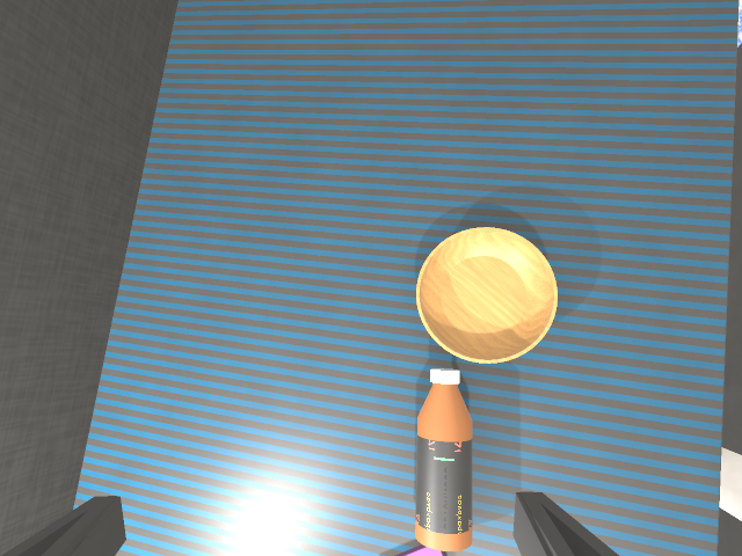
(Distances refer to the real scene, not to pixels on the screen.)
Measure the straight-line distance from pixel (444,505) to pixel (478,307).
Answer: 7.8 inches.
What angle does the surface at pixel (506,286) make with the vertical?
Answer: 90 degrees.
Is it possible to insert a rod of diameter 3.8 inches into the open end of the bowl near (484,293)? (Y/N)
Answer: Y.
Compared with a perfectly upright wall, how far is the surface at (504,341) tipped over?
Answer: 55 degrees.
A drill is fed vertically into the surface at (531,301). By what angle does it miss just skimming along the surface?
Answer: 58 degrees.
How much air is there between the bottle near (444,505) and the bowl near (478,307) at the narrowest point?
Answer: 0.5 inches.
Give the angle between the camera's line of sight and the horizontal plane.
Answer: 77 degrees.
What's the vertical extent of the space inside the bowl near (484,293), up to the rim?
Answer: 1.1 inches.
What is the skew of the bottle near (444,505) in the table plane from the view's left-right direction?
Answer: 88 degrees.
